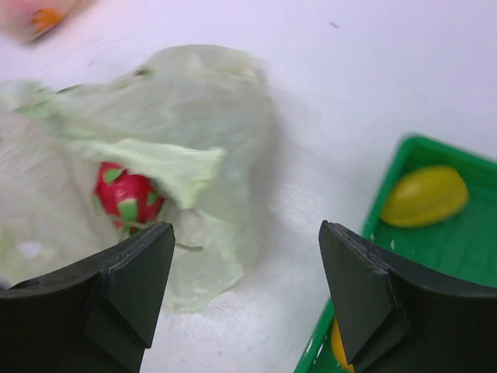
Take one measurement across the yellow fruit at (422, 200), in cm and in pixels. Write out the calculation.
Real span ~ 6.5 cm
Edge pixels: (412, 171), (431, 224)
Apparent span = sqrt((431 - 412)**2 + (224 - 171)**2) = 56 px
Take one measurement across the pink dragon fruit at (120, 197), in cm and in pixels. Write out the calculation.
Real span ~ 9.2 cm
Edge pixels: (95, 186), (157, 215)
Apparent span = sqrt((157 - 95)**2 + (215 - 186)**2) = 68 px
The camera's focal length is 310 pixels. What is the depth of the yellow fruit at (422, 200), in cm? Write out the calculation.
Depth = focal length * real span / apparent span = 310 * 6.5 / 56 = 36.0 cm
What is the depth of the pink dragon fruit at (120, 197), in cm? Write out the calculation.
Depth = focal length * real span / apparent span = 310 * 9.2 / 68 = 41.9 cm
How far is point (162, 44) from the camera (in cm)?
52.7
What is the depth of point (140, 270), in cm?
10.4
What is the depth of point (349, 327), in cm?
10.6
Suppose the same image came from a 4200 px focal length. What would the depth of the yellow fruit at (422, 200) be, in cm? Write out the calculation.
Depth = focal length * real span / apparent span = 4200 * 6.5 / 56 = 487.5 cm
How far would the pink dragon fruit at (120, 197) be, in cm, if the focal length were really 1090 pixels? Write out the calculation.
Depth = focal length * real span / apparent span = 1090 * 9.2 / 68 = 147.5 cm
